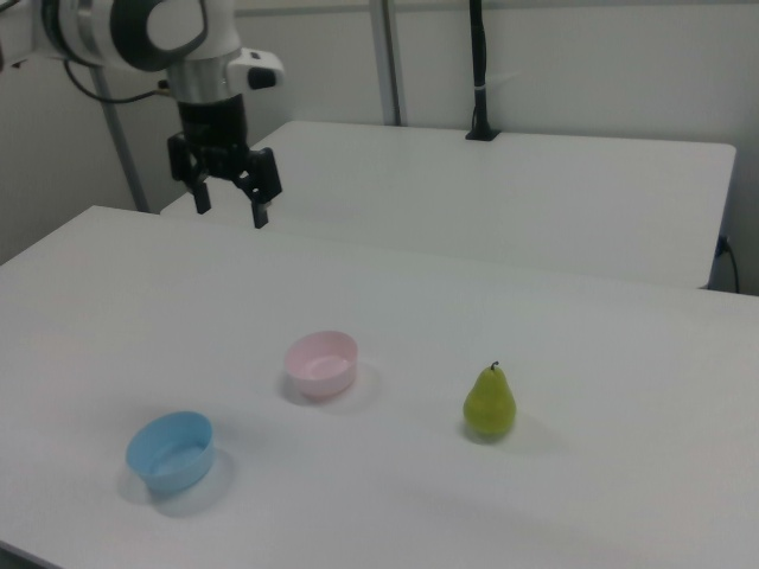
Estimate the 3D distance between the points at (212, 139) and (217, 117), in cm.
2.6
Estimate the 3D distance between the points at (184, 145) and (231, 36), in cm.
16.5
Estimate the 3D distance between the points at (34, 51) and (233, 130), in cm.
21.7
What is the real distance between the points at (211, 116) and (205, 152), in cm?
6.9
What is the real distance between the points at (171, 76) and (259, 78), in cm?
9.6
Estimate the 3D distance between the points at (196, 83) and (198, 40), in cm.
5.9
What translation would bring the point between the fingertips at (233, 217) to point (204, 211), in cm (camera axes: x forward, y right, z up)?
1.4, -4.0, 0.9
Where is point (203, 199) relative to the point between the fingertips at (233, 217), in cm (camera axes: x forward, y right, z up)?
0.6, -4.0, 2.4
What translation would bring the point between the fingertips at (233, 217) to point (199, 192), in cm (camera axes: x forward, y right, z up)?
-0.3, -4.2, 3.2
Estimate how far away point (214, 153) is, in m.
0.870
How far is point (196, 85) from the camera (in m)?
0.788
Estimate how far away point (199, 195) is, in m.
0.931
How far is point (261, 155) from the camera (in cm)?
84.6
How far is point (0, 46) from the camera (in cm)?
68.0
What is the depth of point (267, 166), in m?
0.858
